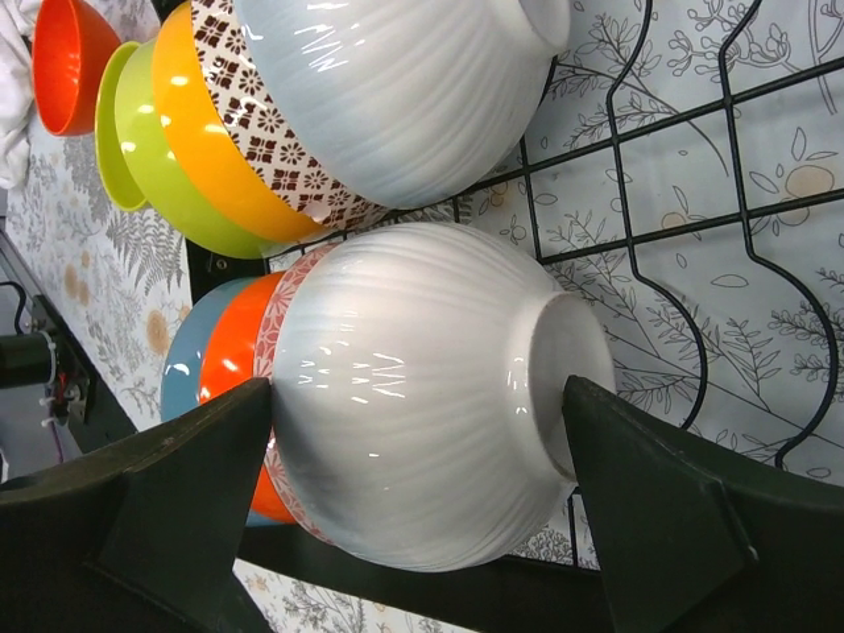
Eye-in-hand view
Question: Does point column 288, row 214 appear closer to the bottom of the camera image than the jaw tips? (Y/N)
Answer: N

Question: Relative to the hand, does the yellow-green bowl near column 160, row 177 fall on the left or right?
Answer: left

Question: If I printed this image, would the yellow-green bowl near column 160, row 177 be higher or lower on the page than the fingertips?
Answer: higher

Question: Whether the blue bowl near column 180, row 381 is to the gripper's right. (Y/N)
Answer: N

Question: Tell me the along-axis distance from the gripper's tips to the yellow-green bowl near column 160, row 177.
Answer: 9.9 cm

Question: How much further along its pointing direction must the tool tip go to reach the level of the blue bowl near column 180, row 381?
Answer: 2.7 cm

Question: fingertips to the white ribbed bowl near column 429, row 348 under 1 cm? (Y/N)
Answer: N

